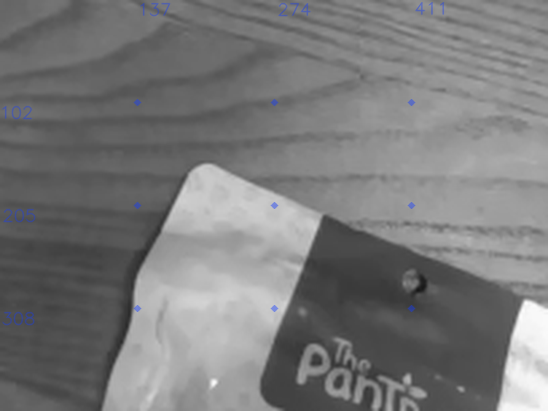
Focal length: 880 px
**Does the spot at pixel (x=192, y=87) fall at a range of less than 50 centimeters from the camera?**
Yes

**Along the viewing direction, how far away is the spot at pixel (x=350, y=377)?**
24.9 centimeters

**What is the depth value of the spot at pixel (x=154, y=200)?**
27.9 centimeters

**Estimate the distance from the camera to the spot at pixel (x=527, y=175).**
28.3 centimeters

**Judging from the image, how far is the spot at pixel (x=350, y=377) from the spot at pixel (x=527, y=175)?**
9.1 centimeters

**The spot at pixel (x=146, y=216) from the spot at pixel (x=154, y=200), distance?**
0.6 centimeters

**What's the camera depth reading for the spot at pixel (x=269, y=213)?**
27.7 centimeters

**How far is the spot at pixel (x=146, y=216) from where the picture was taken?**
27.9 centimeters

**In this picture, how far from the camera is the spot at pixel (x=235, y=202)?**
27.7 centimeters

